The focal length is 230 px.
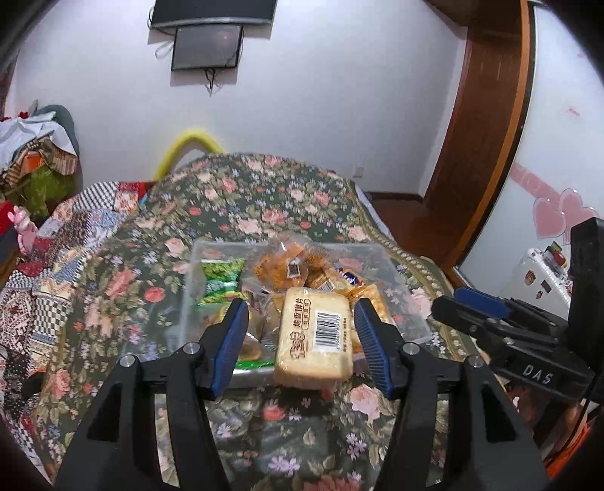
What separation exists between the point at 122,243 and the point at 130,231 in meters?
0.066

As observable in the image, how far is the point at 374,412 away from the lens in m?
0.201

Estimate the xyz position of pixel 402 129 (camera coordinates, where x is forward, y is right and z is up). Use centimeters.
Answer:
(168.5, 86.0, 98.3)

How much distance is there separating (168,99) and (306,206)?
120.0 cm

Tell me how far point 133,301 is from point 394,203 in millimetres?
2236

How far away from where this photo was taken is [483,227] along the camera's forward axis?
41.03 inches

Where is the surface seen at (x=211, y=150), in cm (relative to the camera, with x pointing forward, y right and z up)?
(133.5, -59.0, 60.8)

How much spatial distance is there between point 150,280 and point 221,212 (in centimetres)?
27.2

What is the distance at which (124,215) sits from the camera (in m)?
0.714

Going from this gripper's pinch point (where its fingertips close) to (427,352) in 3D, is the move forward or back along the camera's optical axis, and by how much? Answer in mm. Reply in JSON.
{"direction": "back", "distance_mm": 61}

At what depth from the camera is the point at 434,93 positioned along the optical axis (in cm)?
151.1

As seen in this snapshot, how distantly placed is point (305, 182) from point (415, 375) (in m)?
0.674

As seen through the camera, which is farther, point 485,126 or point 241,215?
point 485,126

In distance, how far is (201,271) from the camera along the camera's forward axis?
253 millimetres

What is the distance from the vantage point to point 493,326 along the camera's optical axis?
97 millimetres

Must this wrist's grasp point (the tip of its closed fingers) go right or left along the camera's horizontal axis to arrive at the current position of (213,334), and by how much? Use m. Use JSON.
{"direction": "left", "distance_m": 0.035}

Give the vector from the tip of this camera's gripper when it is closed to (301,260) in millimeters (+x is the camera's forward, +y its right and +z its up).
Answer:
(117, -1, 17)

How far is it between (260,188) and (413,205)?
1987 mm

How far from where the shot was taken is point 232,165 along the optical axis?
64.2 cm

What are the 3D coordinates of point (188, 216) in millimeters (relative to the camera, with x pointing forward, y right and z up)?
(466, -252, 60)

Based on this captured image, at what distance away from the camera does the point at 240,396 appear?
0.199 metres

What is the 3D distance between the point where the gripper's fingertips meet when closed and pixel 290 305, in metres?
0.045

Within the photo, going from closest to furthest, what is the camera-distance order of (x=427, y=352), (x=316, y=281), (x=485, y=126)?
(x=427, y=352) → (x=316, y=281) → (x=485, y=126)

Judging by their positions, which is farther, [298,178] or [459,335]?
[298,178]

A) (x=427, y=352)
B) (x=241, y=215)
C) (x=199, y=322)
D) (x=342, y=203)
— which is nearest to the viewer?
(x=427, y=352)

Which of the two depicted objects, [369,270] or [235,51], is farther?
[235,51]

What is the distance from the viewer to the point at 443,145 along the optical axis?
1768 millimetres
